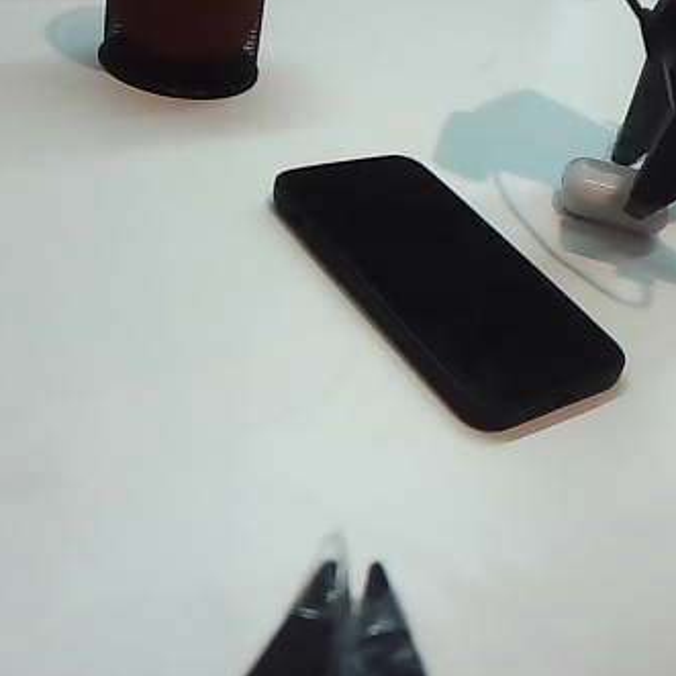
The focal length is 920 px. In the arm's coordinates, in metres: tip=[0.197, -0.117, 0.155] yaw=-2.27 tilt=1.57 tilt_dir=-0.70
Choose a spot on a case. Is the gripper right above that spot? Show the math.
Case: at (597, 188)
Spot straight below the gripper: below the picture
Gap right in the picture ≈ 0.105 m
Gap up in the picture ≈ 0.343 m
Picture right, in the arm's axes = (cos(yaw), sin(yaw)) = (cos(-2.27), sin(-2.27)) = (-0.644, -0.765)
Picture up, in the arm's axes = (-sin(yaw), cos(yaw)) = (0.765, -0.644)
Move = gap right · picture right + gap up · picture up = 0.105 · (-0.644, -0.765) + 0.343 · (0.765, -0.644) = (0.195, -0.301) m
Target = tip + move = (0.197, -0.117) + (0.195, -0.301) = (0.392, -0.418) m
Distance to move = √(0.195² + (-0.301)²) = 0.359 m
Lined up (within 0.02 m)? 0.359 ≥ 0.02, so no
